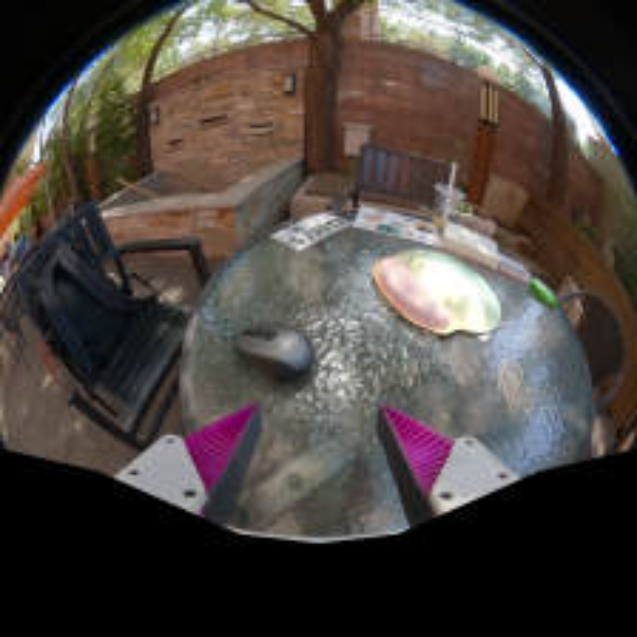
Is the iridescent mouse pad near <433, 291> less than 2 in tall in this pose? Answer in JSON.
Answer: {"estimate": true}
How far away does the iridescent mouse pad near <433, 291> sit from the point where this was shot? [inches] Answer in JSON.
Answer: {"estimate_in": 14.7}
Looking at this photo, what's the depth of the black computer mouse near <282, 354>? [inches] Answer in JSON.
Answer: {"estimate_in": 9.7}
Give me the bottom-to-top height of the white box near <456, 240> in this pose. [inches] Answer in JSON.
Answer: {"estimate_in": 0.9}
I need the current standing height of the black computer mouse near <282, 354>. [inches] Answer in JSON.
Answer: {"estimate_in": 1.4}
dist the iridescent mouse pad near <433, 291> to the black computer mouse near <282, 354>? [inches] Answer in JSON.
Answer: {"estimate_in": 10.6}
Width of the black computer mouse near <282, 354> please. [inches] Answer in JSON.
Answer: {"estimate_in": 2.1}
